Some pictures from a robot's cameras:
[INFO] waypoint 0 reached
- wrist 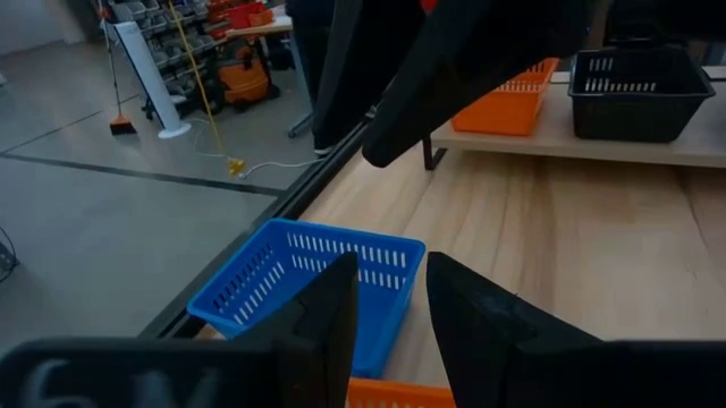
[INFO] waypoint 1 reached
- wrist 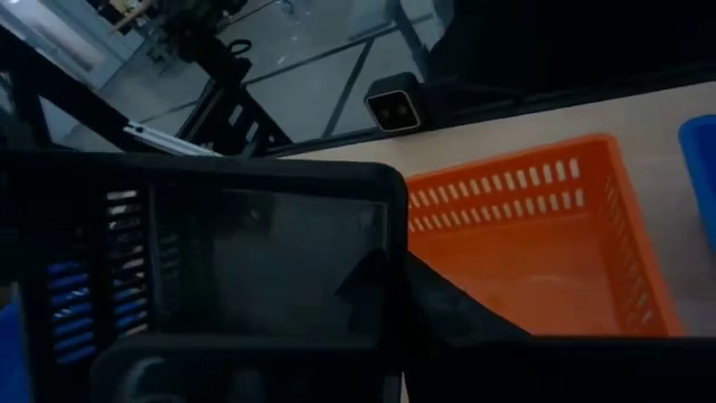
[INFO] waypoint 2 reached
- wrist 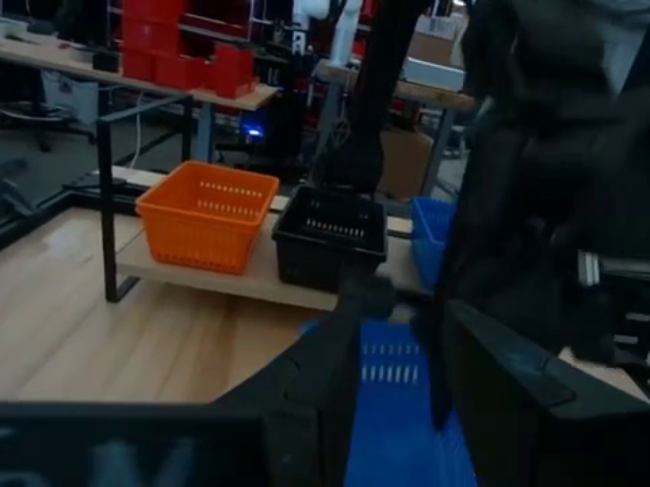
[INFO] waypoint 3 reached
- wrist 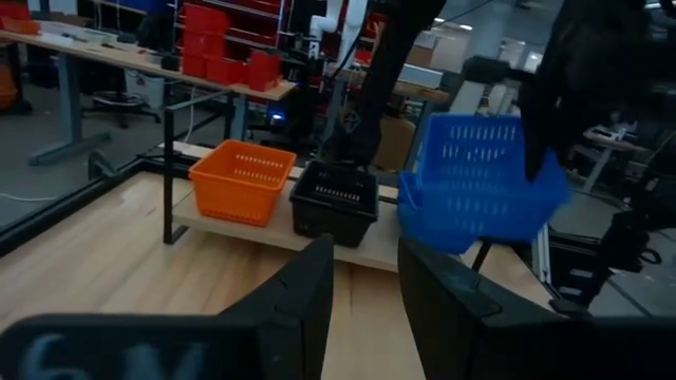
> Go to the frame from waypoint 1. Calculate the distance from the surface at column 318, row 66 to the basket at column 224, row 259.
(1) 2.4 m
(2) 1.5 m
1
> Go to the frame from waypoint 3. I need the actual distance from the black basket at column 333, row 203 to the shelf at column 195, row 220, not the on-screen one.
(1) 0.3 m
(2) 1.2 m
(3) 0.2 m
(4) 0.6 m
3
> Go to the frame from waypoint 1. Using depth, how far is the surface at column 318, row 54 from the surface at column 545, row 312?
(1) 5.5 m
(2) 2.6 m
2
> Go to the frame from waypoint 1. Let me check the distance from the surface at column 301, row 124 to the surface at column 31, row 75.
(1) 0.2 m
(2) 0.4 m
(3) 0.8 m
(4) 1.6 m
4
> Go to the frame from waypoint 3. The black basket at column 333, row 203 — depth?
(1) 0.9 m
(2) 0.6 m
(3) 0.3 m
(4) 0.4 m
4
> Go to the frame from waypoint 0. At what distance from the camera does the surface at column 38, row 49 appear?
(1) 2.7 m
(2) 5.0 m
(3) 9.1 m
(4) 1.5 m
2
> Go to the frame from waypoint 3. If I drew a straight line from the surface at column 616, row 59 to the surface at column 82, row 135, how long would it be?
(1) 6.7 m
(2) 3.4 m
2
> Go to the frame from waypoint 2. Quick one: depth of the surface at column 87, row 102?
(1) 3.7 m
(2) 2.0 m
1
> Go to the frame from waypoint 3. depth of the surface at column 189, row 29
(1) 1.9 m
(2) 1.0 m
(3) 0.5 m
1
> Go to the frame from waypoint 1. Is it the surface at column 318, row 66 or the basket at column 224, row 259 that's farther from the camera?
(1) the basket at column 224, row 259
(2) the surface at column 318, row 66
2
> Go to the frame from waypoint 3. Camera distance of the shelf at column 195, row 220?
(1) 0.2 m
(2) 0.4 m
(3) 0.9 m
2
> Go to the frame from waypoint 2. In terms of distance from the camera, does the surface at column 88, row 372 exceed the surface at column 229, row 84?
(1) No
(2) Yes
1
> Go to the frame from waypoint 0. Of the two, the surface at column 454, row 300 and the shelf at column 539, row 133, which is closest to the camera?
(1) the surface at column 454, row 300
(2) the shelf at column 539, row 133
1
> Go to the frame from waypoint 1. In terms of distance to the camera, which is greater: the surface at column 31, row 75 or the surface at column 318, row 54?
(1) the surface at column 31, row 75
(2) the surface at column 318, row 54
2
